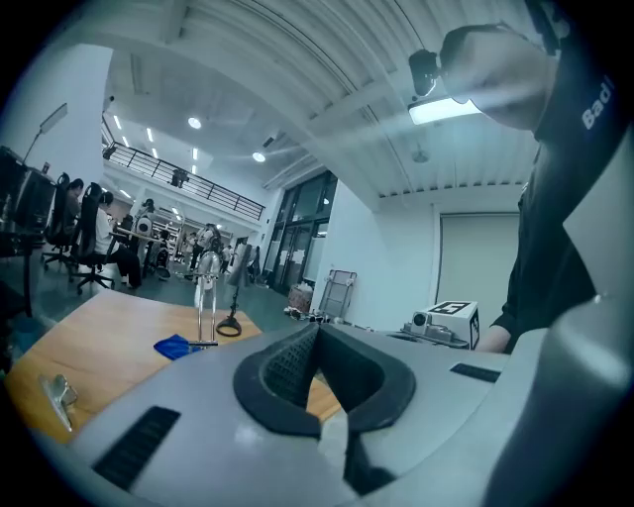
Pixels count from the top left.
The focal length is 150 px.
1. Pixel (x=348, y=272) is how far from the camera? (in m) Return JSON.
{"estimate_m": 2.865}
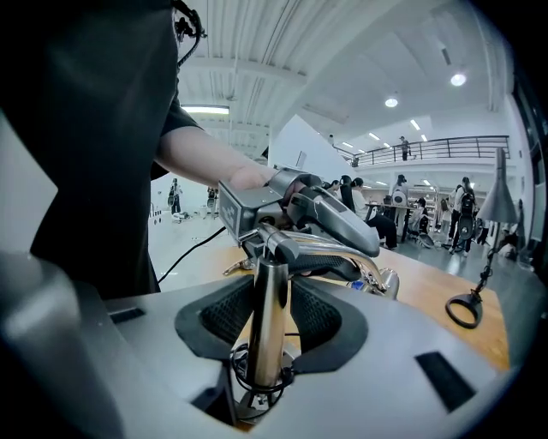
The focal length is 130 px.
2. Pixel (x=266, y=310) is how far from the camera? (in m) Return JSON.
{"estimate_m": 0.087}
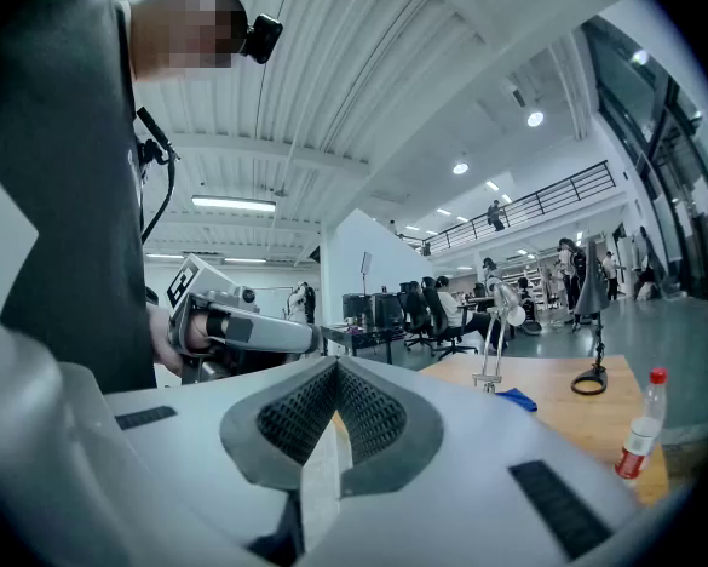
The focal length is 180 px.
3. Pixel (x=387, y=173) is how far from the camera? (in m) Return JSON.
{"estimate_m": 1.993}
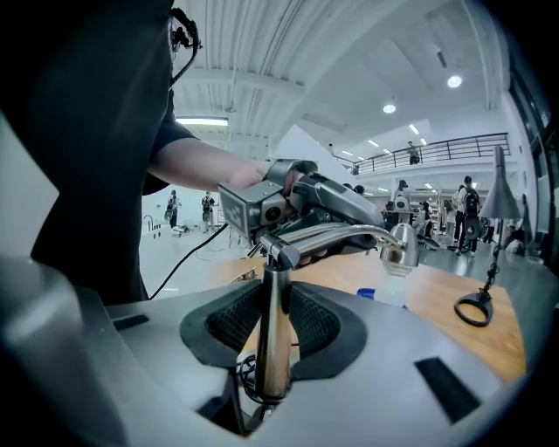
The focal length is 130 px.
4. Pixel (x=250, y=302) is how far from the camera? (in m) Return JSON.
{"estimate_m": 0.083}
